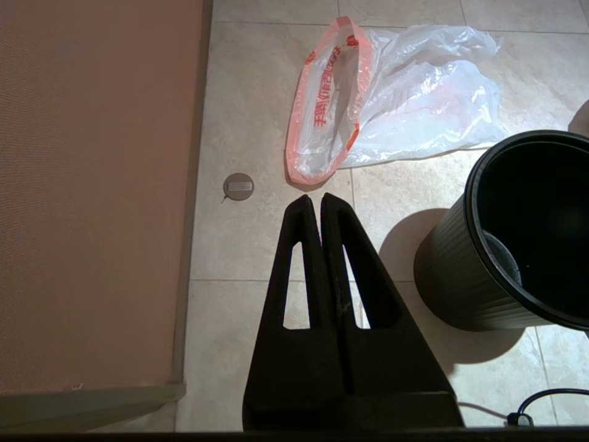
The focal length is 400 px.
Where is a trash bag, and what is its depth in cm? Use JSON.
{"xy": [396, 99], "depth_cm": 83.8}
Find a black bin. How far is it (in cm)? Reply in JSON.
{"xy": [543, 252], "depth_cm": 65.0}
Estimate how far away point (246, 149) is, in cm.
81.2
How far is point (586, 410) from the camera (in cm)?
66.2
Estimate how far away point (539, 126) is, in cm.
86.8
